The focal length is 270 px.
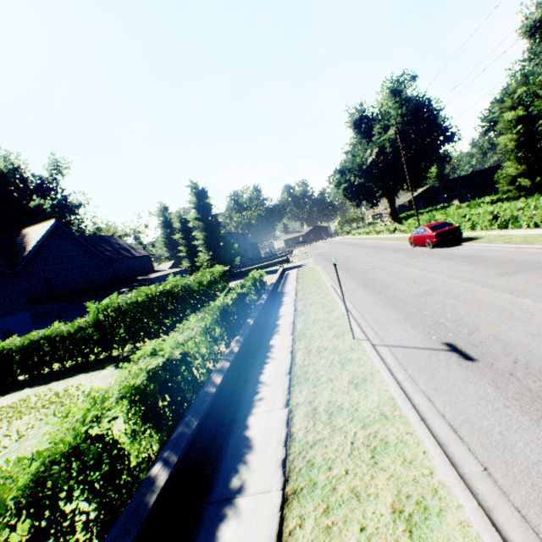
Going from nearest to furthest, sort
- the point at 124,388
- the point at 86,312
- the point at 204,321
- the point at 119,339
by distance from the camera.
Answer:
the point at 124,388 < the point at 204,321 < the point at 119,339 < the point at 86,312

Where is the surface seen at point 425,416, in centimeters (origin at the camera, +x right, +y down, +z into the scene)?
(244, 230, 429)

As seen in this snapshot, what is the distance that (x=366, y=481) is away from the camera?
3.36m

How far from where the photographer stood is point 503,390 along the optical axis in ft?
14.2

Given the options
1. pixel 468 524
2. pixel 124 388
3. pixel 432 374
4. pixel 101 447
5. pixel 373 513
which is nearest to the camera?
pixel 468 524

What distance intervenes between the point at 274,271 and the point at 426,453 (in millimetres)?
31487

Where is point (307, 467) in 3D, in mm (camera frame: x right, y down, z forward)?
(518, 2757, 3811)

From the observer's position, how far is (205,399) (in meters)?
5.06

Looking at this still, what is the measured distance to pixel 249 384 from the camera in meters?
6.71

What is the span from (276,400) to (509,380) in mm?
4121

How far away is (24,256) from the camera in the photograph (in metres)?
22.4

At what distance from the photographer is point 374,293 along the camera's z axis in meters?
12.0

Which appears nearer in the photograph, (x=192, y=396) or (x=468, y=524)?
(x=468, y=524)

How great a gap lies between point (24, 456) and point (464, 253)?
1801 cm

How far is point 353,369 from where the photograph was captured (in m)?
6.01

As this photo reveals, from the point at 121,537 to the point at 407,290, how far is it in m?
11.0

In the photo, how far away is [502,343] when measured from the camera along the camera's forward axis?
561 centimetres

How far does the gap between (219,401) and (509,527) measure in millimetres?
4424

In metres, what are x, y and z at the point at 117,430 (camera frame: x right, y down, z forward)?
(-3.66, 3.80, 6.45)

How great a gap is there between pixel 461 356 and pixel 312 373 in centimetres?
309

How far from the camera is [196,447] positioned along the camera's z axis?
14.1ft

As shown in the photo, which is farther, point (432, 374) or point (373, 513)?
point (432, 374)
